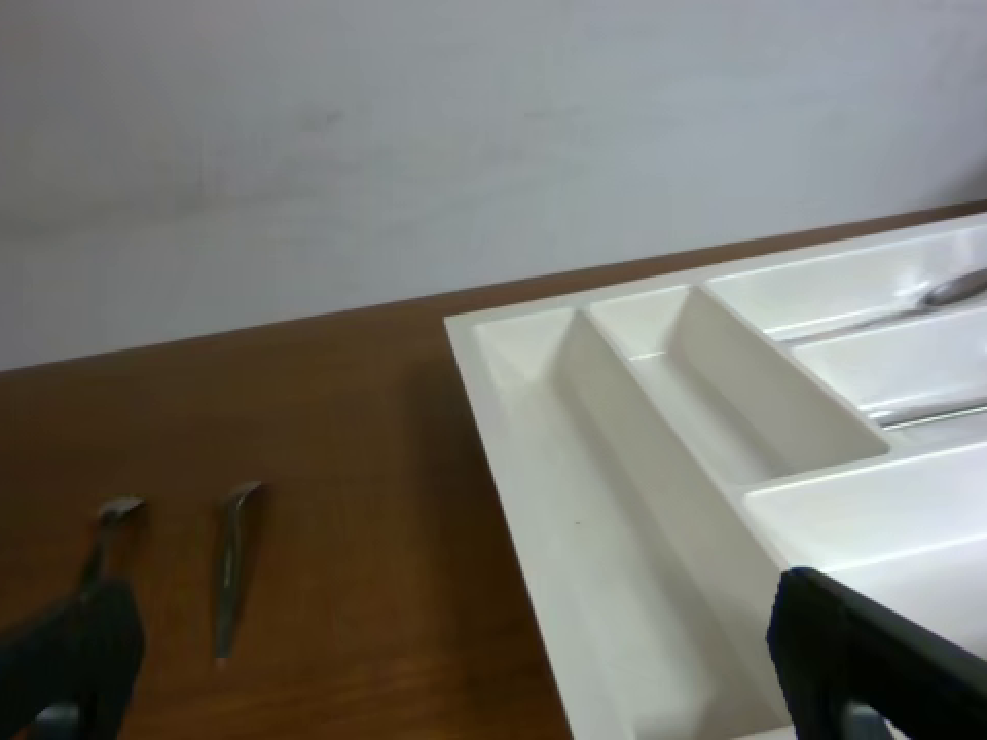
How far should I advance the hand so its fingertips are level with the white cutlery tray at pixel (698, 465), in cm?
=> 17.6 cm.
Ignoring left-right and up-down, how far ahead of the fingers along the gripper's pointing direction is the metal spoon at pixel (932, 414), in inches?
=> 10.1 in.
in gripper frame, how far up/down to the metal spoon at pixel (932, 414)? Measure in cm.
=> 11.5 cm down.
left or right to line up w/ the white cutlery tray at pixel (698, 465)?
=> Right.
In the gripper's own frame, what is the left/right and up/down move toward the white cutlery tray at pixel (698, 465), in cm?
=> 10.5 cm right / 9.5 cm down.
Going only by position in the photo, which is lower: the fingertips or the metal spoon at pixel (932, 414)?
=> The fingertips.
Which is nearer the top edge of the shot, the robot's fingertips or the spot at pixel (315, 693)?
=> The robot's fingertips.
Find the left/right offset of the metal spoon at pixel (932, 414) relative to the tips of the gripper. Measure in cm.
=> 26.7 cm right.
